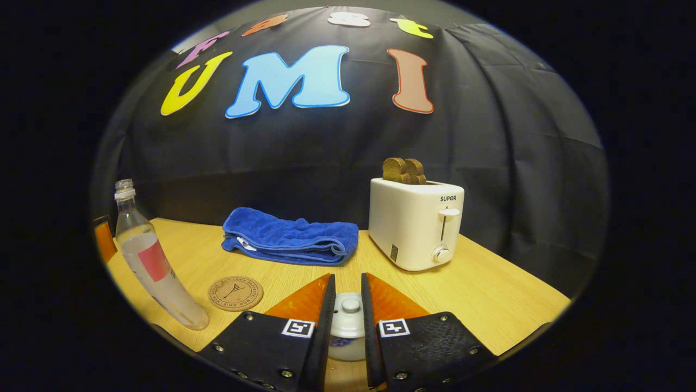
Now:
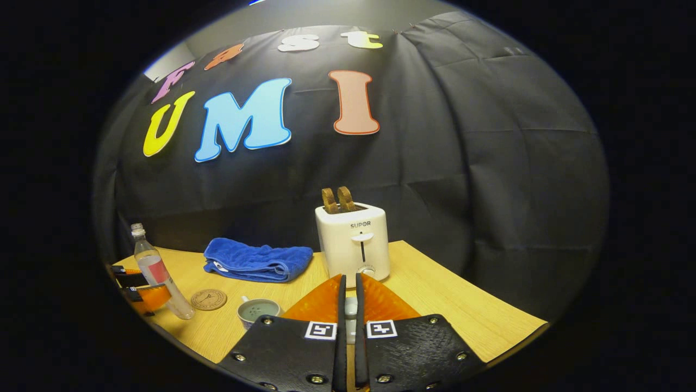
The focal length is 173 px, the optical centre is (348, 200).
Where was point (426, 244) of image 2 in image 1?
[464, 232]
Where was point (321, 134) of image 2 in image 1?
[377, 106]
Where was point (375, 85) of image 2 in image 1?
[429, 70]
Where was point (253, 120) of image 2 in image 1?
[304, 78]
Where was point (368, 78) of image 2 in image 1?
[424, 62]
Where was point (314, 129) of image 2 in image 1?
[370, 99]
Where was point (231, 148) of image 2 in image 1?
[275, 104]
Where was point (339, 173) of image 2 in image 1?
[390, 147]
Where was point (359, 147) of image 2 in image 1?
[412, 125]
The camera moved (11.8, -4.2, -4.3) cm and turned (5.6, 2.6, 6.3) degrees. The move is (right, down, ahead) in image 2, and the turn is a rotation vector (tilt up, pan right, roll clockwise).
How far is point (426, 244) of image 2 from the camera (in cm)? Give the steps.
Match in image 1: (464, 232)
Lens distortion: too large to triangulate
Depth by eye ≈ 51.8 cm
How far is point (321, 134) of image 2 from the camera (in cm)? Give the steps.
Match in image 1: (377, 106)
Lens distortion: too large to triangulate
Depth by eye ≈ 48.8 cm
